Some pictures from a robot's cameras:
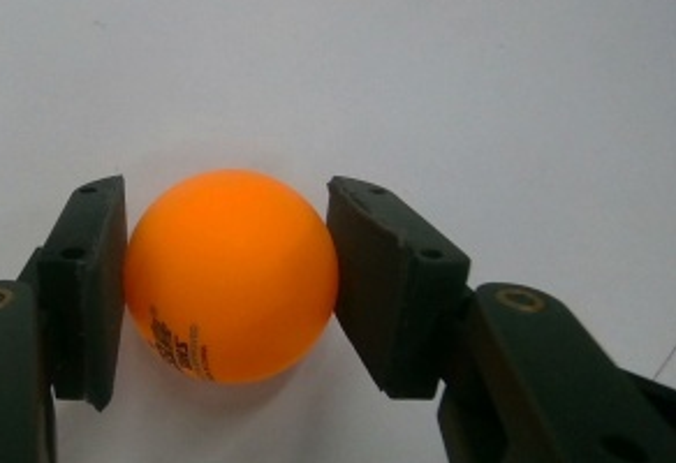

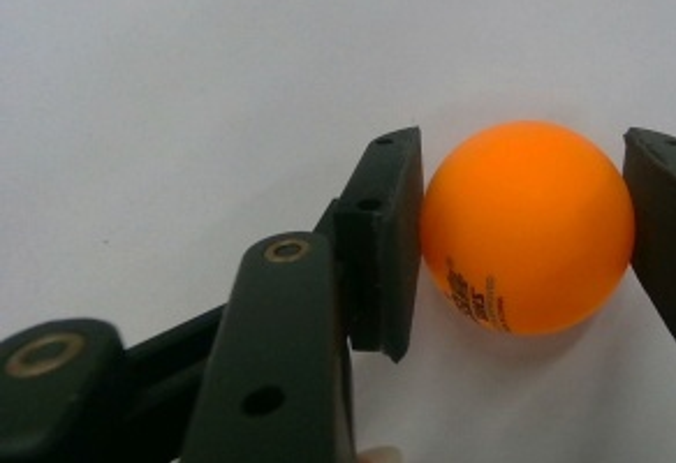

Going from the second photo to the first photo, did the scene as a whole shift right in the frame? No
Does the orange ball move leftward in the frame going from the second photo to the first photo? Yes
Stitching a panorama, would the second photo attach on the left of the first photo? Yes
